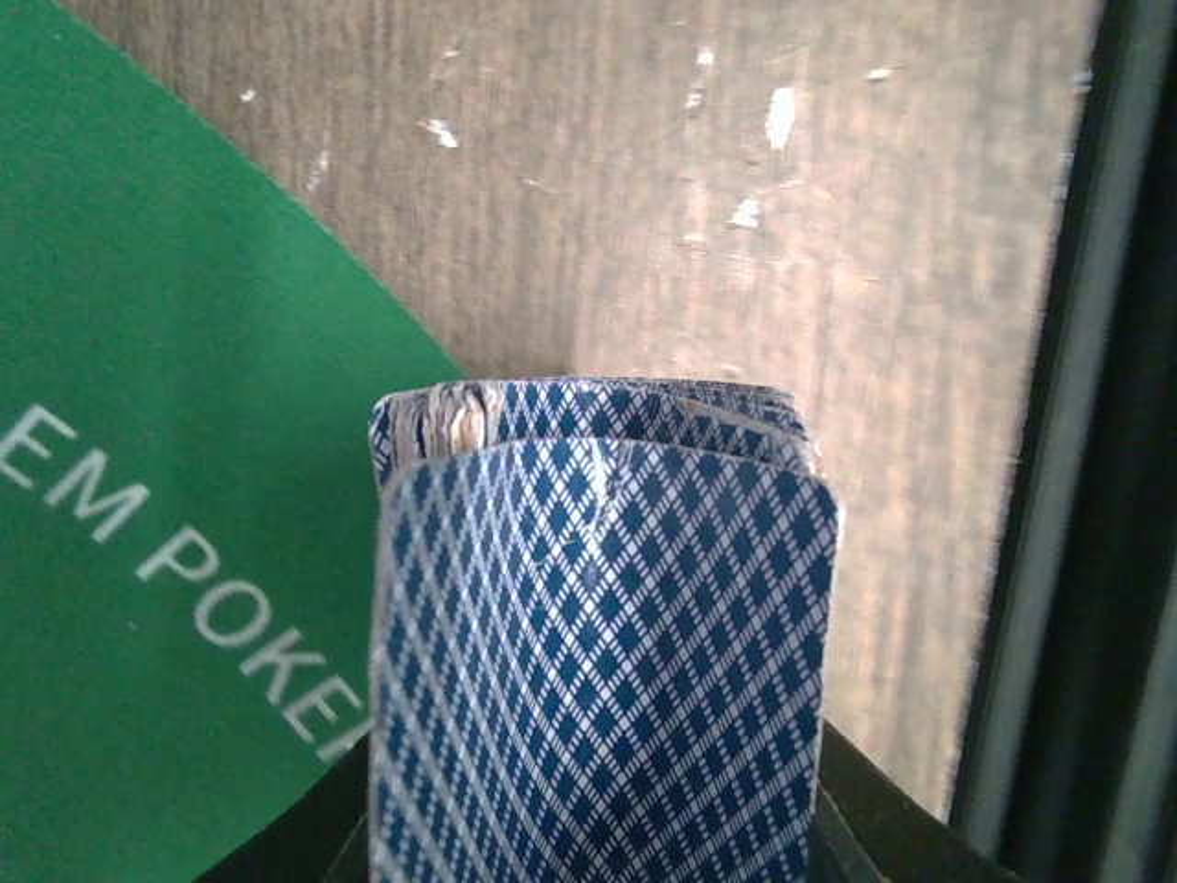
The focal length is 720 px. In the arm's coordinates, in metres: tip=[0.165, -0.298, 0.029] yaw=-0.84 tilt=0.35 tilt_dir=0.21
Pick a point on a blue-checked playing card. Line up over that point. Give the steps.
Blue-checked playing card: pixel (607, 561)
Where the gripper would land: (600, 710)
Gap right in the image ~ -0.004 m
Gap up in the image ~ 0.027 m
Image right, in the arm's axes = (cos(yaw), sin(yaw)) = (cos(-0.84), sin(-0.84)) = (0.667, -0.745)
Image up, in the arm's axes = (-sin(yaw), cos(yaw)) = (0.745, 0.667)
Move = gap right * image right + gap up * image up = -0.004 * (0.667, -0.745) + 0.027 * (0.745, 0.667) = (0.017, 0.021) m
Goal = tip + move = (0.165, -0.298) + (0.017, 0.021) = (0.182, -0.277) m
Distance to move = sqrt(0.017**2 + 0.021**2) = 0.027 m
Lined up before the move (within 0.02 m)? 0.027 >= 0.02, so no
